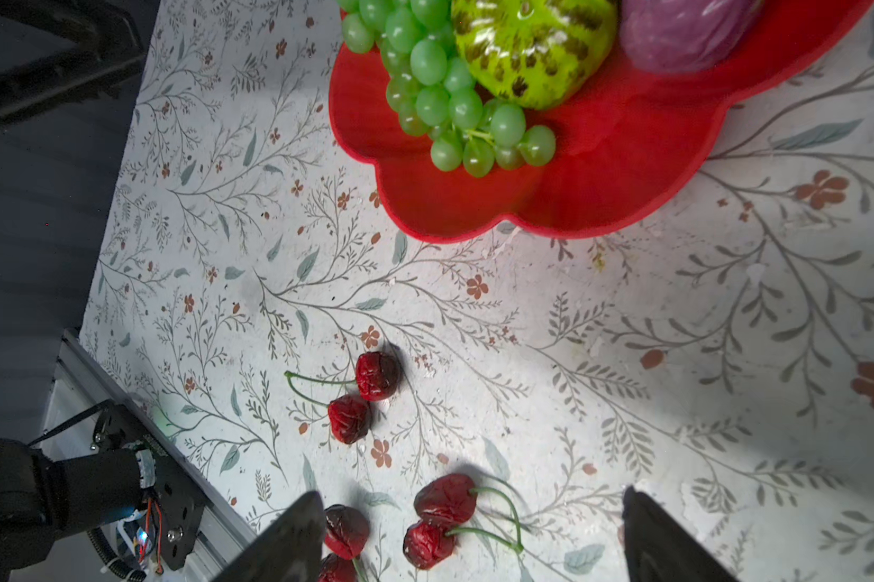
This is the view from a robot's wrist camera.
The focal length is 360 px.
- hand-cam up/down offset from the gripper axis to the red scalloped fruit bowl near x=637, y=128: 0.083m up
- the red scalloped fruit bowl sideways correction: 0.080m right
